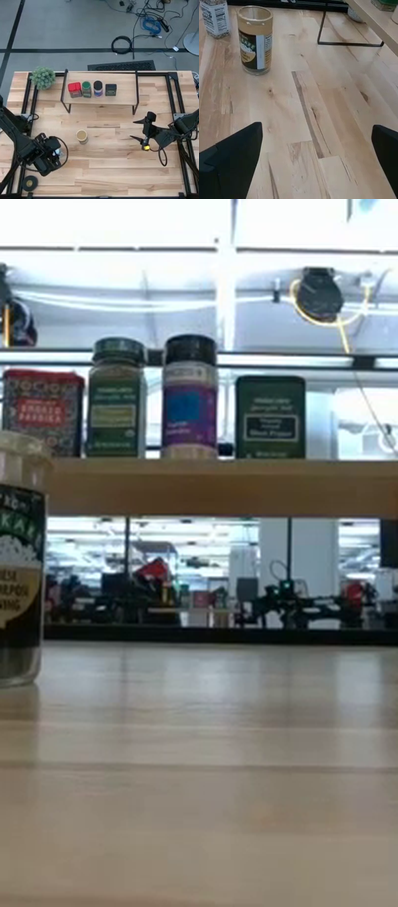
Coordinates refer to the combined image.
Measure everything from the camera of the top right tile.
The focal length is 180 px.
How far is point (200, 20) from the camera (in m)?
0.466
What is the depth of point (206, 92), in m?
0.309
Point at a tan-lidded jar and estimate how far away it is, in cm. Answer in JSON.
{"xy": [255, 39], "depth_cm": 29.9}
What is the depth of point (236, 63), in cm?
37.3
